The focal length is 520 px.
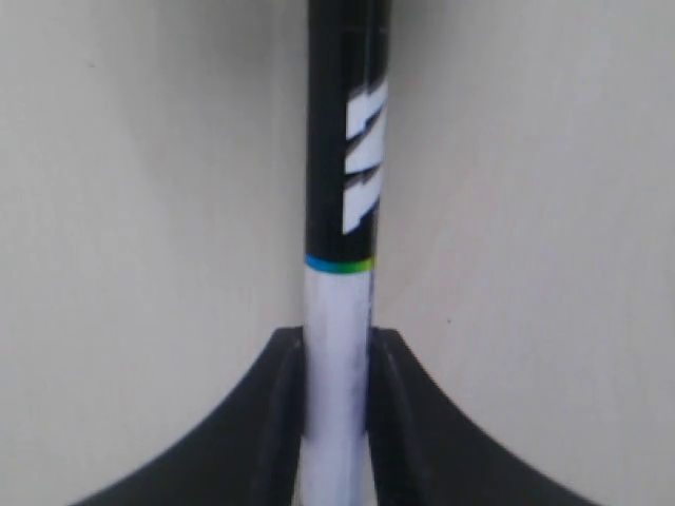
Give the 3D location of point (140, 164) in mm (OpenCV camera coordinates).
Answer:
(-48, -16, 129)

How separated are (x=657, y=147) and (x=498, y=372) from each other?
7.0 centimetres

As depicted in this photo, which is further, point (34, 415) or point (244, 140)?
point (34, 415)

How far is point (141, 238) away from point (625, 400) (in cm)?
14.0

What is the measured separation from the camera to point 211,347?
0.147 metres

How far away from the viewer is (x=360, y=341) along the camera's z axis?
10.2 cm

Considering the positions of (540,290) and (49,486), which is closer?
(540,290)

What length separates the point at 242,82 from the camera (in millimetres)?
120

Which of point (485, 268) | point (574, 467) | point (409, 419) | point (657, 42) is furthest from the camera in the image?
point (574, 467)

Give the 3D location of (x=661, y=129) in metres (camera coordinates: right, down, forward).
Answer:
(0.074, -0.023, 0.119)

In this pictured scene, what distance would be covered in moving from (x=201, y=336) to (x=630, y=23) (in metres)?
0.129

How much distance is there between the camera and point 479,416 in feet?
0.496

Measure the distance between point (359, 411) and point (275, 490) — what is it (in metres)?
0.042

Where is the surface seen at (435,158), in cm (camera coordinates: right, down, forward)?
(2.4, -1.7, 12.5)

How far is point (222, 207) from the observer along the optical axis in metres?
0.131

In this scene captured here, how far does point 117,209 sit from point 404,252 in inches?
2.92

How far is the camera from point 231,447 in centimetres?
7.1

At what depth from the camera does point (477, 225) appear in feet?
0.427

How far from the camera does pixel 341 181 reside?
8.9 cm

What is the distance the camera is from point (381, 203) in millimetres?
129

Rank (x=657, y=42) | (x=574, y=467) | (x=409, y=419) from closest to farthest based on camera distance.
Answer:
(x=409, y=419) → (x=657, y=42) → (x=574, y=467)

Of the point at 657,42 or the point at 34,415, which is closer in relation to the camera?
the point at 657,42

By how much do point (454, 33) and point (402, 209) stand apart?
1.65 inches
